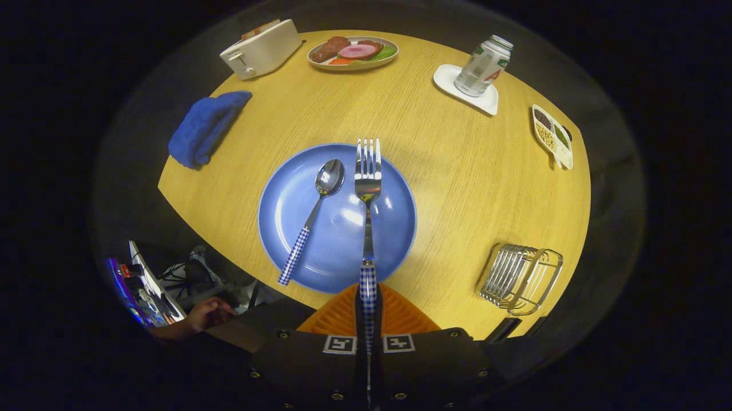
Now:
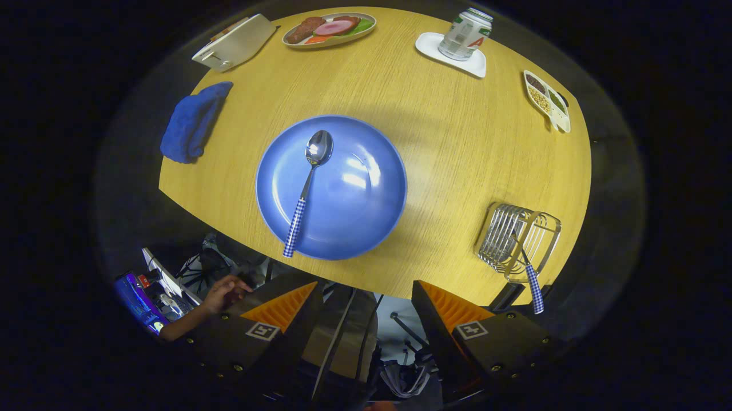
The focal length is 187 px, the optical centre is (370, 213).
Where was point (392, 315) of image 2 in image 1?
hidden
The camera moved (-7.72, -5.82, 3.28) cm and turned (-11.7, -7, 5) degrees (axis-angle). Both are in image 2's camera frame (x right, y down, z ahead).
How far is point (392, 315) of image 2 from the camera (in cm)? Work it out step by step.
Same point in image 1: hidden, so can't triangulate
Estimated depth ≈ 110.8 cm
